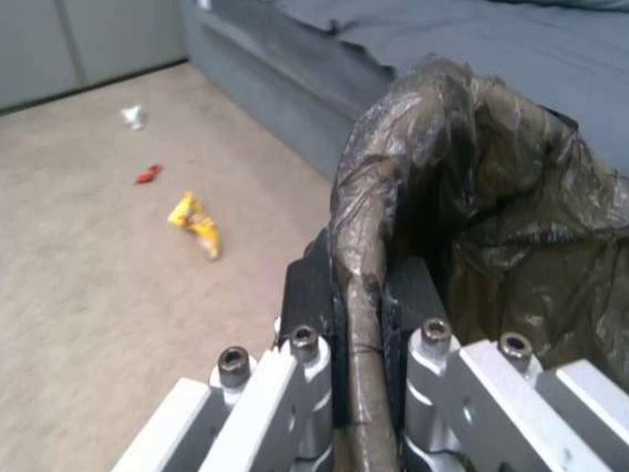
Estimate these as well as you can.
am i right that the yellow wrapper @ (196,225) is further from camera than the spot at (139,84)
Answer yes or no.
no
